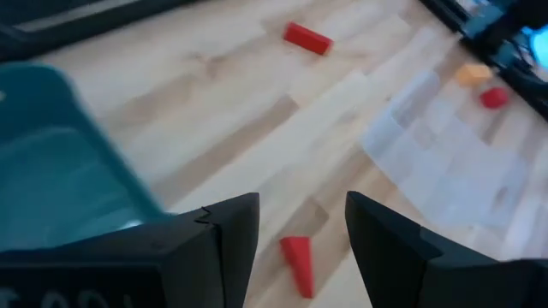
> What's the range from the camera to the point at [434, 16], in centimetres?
62.0 cm or so.
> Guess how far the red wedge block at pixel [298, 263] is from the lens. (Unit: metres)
The red wedge block at pixel [298, 263] sits about 0.281 m away.
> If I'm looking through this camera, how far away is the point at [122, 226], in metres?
That's 0.263 m.
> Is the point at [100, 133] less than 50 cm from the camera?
yes
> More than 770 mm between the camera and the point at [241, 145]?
no
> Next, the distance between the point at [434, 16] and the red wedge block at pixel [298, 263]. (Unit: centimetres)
They're about 63.8 cm apart.
